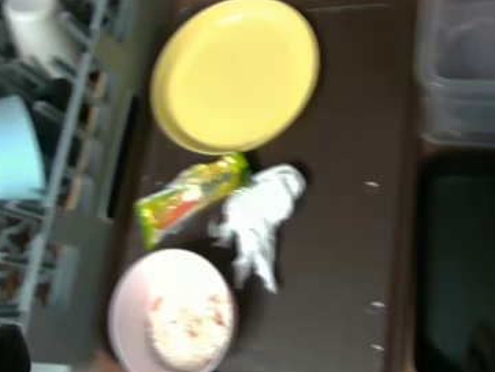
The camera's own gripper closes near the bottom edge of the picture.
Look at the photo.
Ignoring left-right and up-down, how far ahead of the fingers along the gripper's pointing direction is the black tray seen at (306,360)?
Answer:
0.222m
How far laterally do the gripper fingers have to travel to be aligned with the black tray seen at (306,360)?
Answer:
0.059m right
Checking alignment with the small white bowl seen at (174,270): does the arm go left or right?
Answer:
Left
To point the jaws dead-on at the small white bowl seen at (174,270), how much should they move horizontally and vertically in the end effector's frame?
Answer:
0.064m left, then 0.169m down
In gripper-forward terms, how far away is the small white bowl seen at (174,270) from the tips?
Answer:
0.290m
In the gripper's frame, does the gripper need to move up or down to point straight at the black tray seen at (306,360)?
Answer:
Down
